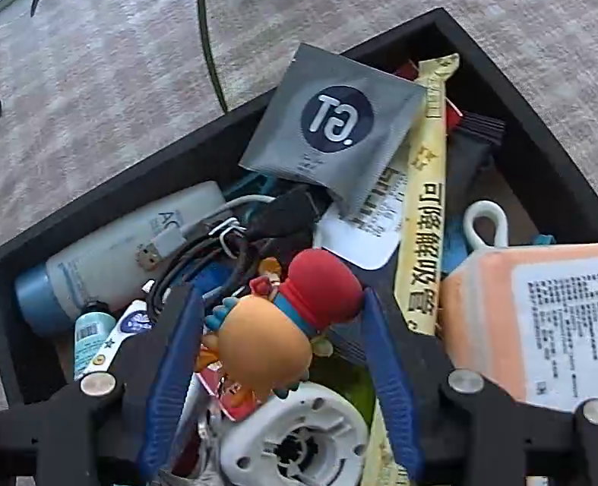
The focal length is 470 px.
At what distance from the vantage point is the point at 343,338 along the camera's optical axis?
0.181m

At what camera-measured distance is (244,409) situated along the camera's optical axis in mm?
163

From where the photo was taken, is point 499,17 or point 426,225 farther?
point 499,17

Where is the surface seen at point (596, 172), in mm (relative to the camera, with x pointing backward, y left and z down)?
(-237, -178, -35)

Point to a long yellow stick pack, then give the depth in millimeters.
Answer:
(421, 214), 193 millimeters

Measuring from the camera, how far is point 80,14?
13.68 inches

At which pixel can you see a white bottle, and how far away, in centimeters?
(121, 252), 24.0 centimeters

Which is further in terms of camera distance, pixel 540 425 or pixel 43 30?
pixel 43 30

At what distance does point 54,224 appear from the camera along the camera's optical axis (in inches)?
9.29

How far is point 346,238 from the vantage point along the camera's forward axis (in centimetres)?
20.9

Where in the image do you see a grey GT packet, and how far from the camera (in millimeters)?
(333,123), 221 millimeters

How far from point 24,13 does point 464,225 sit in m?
0.440

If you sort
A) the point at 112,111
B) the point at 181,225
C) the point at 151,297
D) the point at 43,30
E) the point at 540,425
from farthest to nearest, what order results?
the point at 43,30 > the point at 112,111 > the point at 181,225 > the point at 151,297 > the point at 540,425

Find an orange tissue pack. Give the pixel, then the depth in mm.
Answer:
(561, 336), 146 mm

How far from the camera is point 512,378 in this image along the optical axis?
14.0 centimetres

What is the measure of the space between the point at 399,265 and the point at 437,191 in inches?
1.42

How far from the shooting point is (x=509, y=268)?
0.152m

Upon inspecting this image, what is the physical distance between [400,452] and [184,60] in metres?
0.302

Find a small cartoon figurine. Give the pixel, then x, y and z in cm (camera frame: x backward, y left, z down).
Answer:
[280,336], at (-10.9, 0.4, 2.2)

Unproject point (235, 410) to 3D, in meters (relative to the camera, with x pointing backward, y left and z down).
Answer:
(-0.163, 0.022, 0.062)

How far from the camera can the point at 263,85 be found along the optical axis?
288 millimetres

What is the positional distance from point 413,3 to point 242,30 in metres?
0.125

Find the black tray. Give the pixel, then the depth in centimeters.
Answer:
(546, 138), 20.0 centimeters
